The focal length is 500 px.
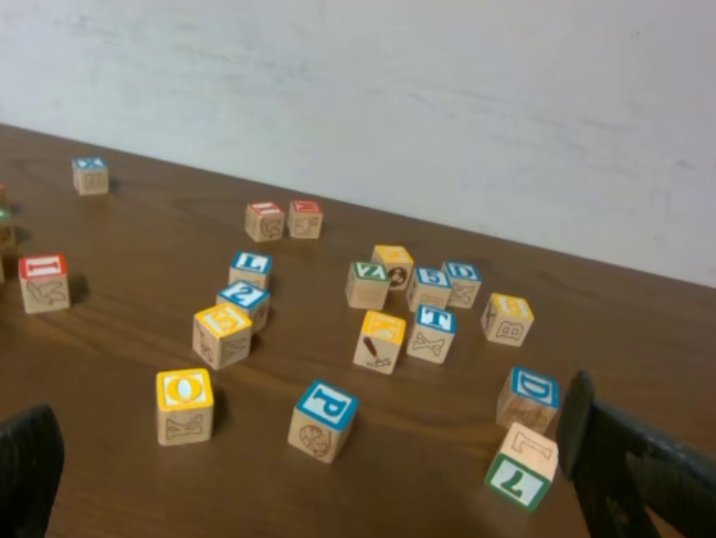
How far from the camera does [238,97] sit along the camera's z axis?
1.893 ft

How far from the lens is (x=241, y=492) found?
0.26 meters

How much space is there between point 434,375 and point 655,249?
392mm

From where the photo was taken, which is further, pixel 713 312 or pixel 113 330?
pixel 713 312

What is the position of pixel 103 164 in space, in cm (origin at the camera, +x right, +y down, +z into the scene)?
(-27.0, -11.1, 49.8)

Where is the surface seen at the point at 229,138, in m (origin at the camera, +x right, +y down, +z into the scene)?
(-0.160, -0.162, 0.602)

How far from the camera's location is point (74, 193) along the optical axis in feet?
1.63

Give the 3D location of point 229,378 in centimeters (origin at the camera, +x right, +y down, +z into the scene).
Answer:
(-8.7, 7.4, 32.7)

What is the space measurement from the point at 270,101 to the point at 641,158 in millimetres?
417

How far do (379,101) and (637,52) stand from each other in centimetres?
25.9

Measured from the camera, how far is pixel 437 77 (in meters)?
0.55

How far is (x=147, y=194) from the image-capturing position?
52.9 centimetres

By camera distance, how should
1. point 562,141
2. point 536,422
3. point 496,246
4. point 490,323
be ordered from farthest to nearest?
point 496,246 → point 562,141 → point 490,323 → point 536,422

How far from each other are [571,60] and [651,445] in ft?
1.77

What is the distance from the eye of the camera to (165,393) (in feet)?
0.86

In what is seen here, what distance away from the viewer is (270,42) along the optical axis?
21.40 inches

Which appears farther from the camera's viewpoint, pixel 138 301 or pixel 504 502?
pixel 138 301

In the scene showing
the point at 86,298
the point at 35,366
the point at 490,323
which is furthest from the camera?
the point at 490,323

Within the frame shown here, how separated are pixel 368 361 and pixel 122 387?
170mm

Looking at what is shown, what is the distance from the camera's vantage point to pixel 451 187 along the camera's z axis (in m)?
0.61

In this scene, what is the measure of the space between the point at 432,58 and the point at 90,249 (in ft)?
1.30

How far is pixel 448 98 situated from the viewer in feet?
1.82

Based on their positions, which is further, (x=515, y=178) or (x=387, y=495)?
(x=515, y=178)
